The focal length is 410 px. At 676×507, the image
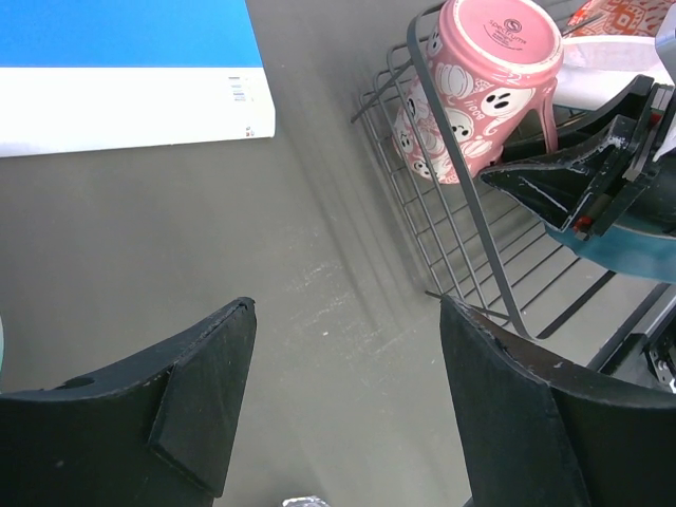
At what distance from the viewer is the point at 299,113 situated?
0.345m

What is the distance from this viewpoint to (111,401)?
61 mm

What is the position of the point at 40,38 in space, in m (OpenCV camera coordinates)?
(-0.185, -0.132, 0.249)

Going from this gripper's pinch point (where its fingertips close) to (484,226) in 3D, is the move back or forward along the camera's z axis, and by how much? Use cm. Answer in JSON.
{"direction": "forward", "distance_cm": 13.5}

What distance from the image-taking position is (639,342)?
0.574 metres

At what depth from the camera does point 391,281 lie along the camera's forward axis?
0.379 meters

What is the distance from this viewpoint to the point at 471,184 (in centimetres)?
27.7

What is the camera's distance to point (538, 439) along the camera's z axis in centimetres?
7.2

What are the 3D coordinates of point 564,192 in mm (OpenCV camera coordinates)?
(166, -46, 306)

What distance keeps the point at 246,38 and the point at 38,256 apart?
0.696 feet

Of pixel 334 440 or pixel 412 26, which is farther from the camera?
pixel 334 440

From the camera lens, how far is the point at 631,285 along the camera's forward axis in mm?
580

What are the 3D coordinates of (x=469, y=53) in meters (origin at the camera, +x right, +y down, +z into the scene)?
(0.076, -0.121, 0.246)

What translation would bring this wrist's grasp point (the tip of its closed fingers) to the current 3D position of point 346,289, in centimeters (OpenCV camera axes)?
(0.2, 1.2, 20.6)

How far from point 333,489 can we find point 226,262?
8.05 inches

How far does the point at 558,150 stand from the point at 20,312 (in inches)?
14.91

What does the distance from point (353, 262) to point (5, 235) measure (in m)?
0.241

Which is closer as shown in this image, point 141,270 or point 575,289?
point 141,270

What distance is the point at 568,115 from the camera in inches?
14.42

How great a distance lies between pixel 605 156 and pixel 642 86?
51mm

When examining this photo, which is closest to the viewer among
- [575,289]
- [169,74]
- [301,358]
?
[169,74]

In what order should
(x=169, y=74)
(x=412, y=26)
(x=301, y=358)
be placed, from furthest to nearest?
(x=301, y=358) > (x=169, y=74) > (x=412, y=26)

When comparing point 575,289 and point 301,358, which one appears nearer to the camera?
point 301,358

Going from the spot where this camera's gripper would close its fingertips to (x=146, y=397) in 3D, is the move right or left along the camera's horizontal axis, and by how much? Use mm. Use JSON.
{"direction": "left", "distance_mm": 35}

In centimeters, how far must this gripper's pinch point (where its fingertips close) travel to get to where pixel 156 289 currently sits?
18.5

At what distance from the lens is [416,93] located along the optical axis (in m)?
0.305

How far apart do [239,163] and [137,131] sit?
0.238 ft
